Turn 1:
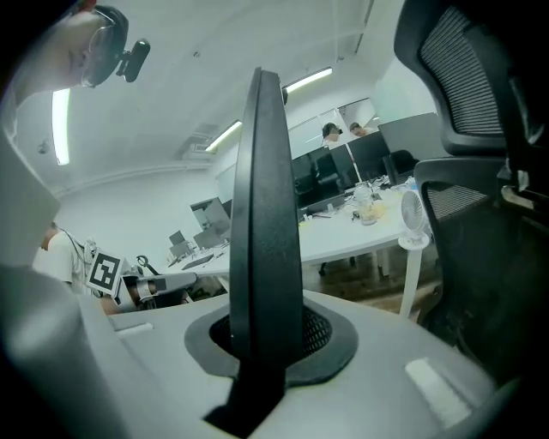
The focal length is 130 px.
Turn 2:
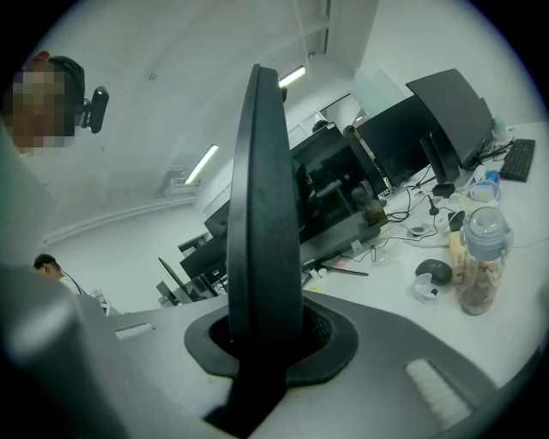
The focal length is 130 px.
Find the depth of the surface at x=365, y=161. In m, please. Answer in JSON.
{"estimate_m": 0.59}
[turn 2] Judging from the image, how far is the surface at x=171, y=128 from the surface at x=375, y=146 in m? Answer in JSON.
{"estimate_m": 3.22}
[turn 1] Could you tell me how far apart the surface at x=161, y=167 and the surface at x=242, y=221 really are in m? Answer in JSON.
{"estimate_m": 3.75}
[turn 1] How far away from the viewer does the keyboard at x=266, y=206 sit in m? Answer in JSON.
{"estimate_m": 0.09}
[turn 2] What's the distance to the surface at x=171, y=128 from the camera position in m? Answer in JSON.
{"estimate_m": 1.81}
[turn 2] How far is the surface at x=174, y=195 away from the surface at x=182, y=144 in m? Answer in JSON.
{"estimate_m": 1.33}
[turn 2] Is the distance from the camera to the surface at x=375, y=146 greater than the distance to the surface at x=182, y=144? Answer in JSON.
{"estimate": false}
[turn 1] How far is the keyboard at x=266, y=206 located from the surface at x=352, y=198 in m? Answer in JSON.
{"estimate_m": 1.12}
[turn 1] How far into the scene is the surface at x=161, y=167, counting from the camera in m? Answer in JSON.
{"estimate_m": 2.37}
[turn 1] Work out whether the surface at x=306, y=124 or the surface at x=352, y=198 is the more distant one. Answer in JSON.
{"estimate": "surface at x=306, y=124"}
